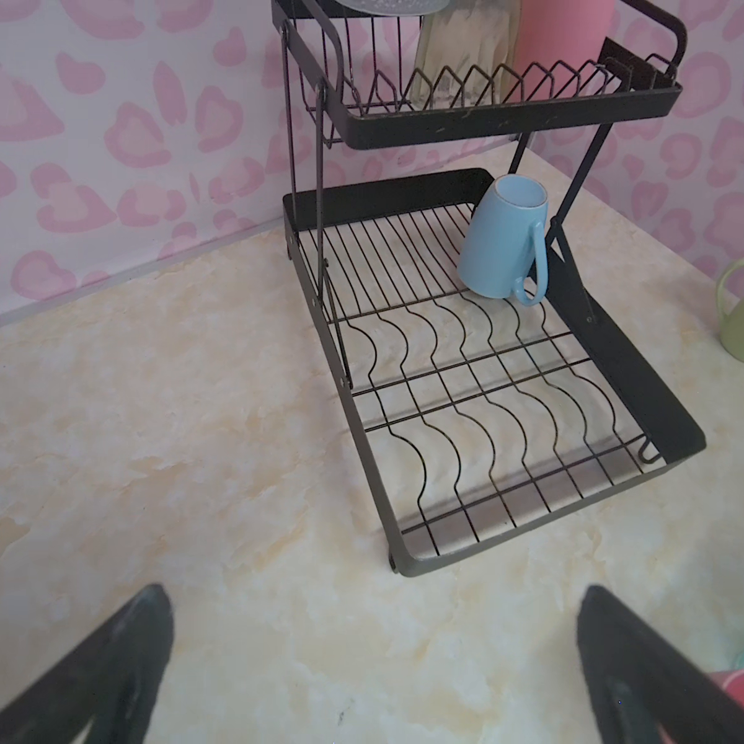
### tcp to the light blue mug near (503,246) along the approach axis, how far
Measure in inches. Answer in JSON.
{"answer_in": 15.2}

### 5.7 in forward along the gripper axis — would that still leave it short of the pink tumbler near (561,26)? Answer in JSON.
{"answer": true}

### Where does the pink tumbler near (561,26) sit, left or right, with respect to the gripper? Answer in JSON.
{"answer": "right"}

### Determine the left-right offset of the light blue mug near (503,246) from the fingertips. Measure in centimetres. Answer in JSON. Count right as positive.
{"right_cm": 14.0}

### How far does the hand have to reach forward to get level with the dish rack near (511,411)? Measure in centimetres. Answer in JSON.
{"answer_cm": 28.8}

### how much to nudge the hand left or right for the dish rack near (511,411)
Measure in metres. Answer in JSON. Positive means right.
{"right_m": 0.139}

